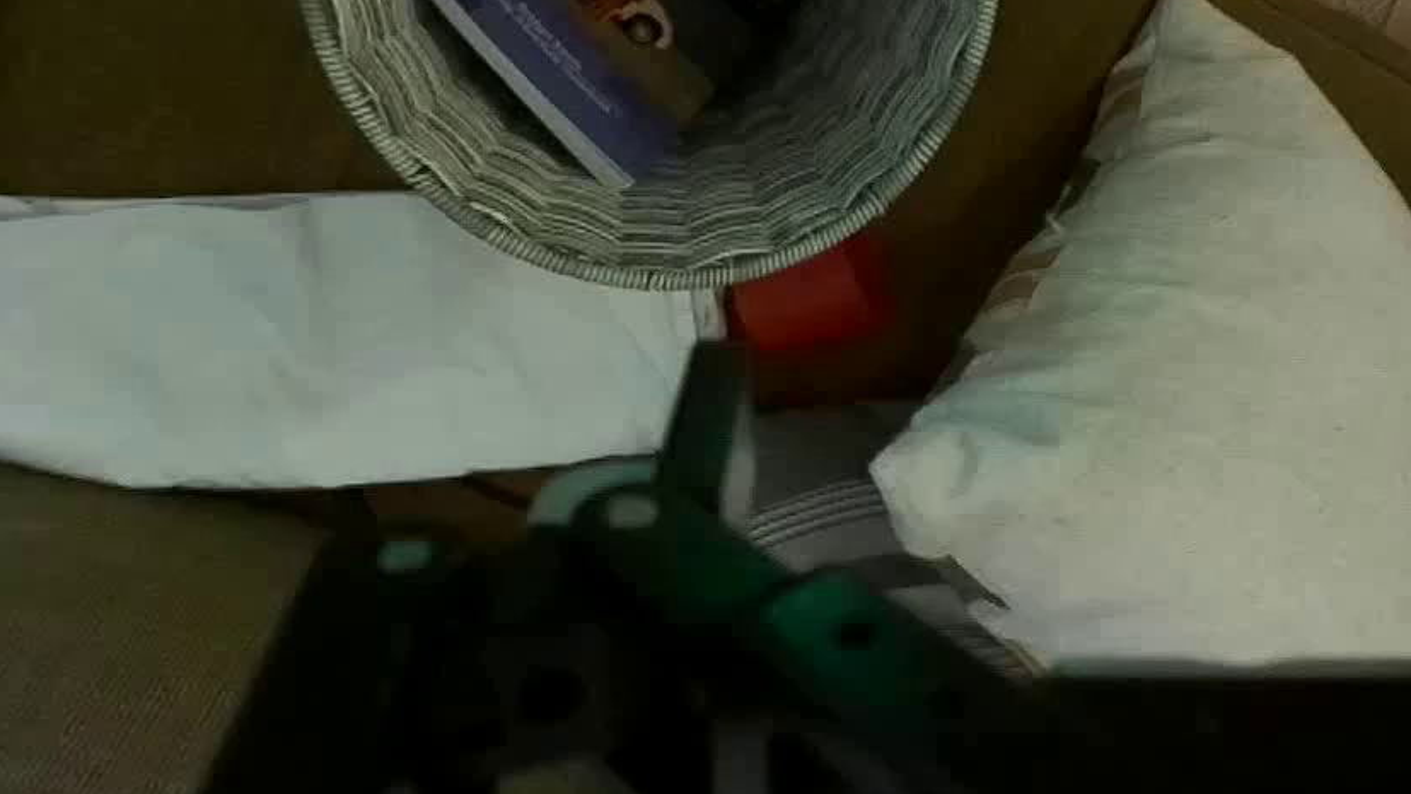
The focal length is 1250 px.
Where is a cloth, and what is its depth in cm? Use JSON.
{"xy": [284, 342], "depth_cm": 77.9}
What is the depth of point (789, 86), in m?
0.678
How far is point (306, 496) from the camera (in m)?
0.810
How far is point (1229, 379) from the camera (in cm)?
57.8
